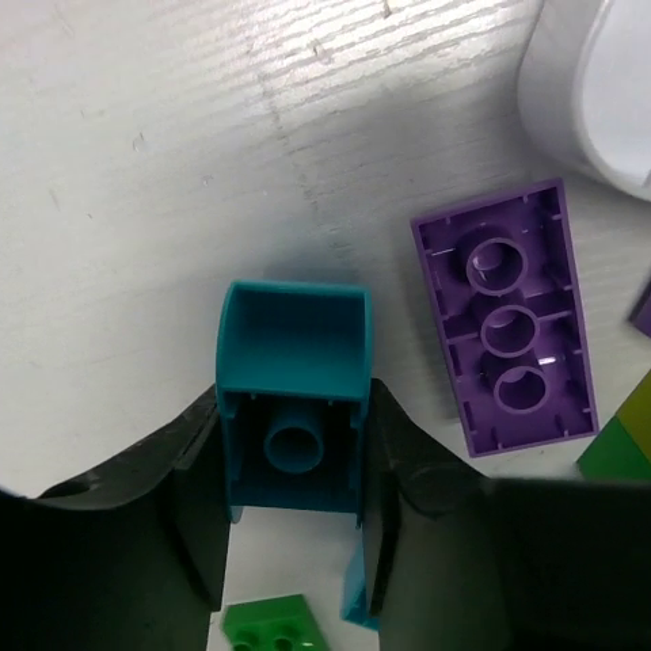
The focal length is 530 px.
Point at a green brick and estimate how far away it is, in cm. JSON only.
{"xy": [271, 624], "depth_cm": 18.8}
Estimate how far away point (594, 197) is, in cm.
12.8
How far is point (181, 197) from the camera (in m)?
0.140
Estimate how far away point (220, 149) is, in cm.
13.4
